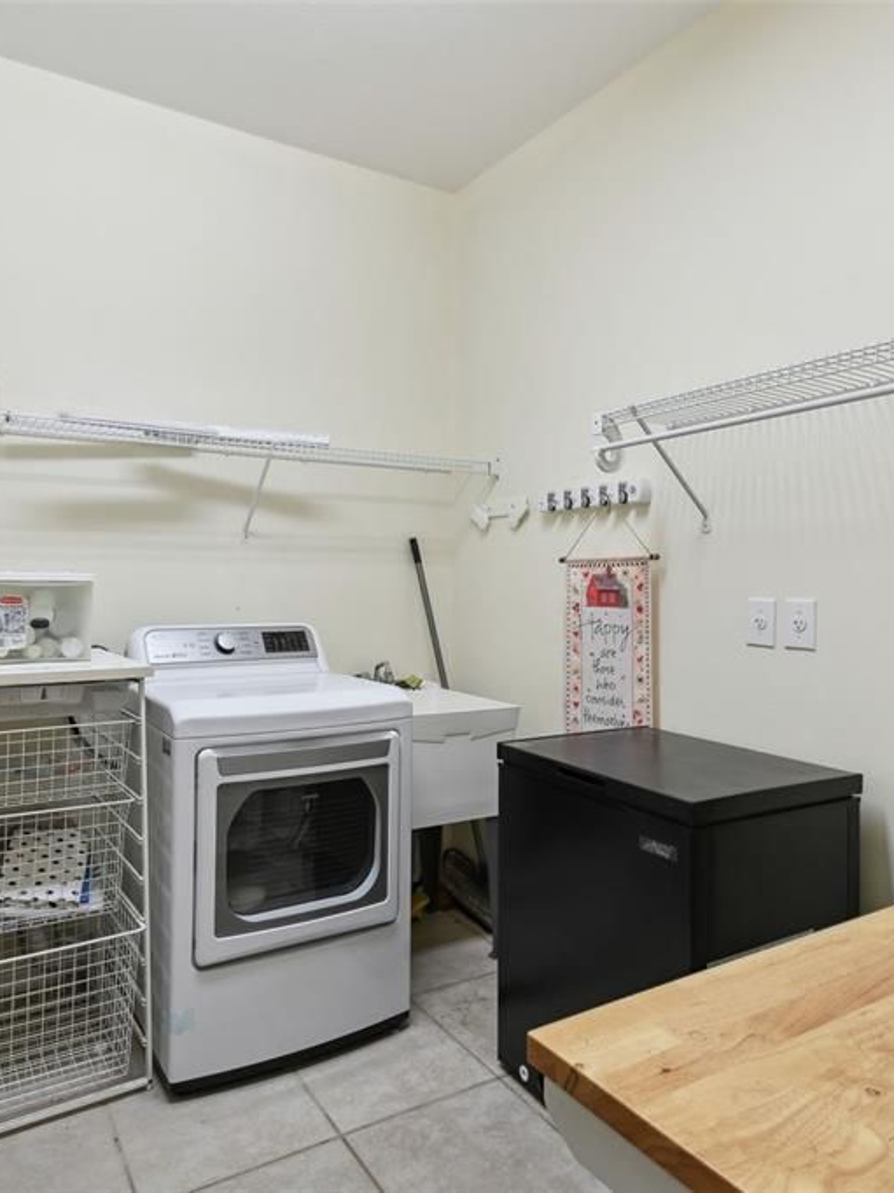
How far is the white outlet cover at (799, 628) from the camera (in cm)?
201.6
